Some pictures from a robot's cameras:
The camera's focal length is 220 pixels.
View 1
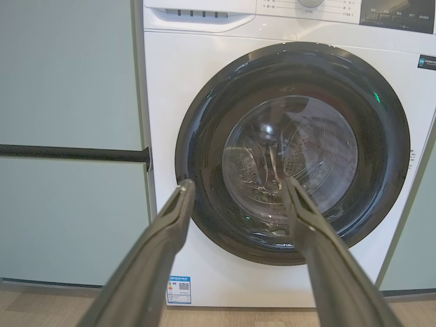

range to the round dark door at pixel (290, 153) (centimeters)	48.7
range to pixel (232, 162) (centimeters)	49.9
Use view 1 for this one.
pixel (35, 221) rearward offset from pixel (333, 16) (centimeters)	23.3
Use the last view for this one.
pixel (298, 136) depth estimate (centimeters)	47.0
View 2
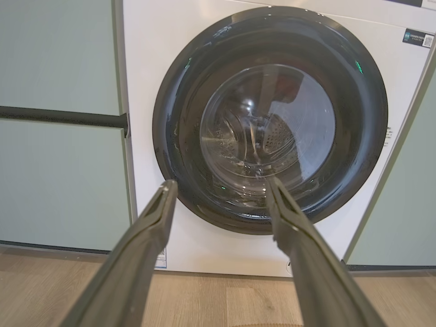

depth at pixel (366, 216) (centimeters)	60.3
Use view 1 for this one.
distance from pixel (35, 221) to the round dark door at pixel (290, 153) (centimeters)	65.4
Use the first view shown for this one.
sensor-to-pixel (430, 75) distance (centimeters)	38.4
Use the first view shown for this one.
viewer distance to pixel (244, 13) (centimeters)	38.5
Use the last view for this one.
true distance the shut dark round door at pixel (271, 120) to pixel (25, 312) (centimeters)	80.3
